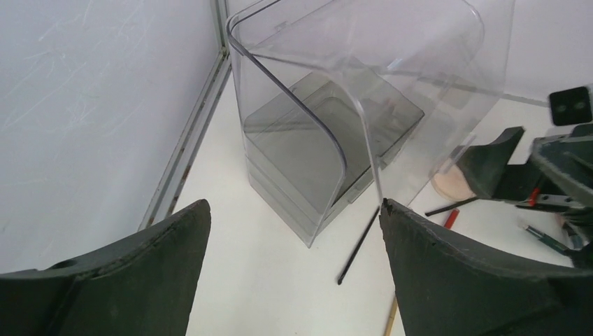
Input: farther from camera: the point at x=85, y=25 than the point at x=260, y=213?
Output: No
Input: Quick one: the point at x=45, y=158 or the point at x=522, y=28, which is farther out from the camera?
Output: The point at x=522, y=28
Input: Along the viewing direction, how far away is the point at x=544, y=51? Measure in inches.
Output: 24.6 inches
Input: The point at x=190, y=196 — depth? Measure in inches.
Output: 21.5 inches
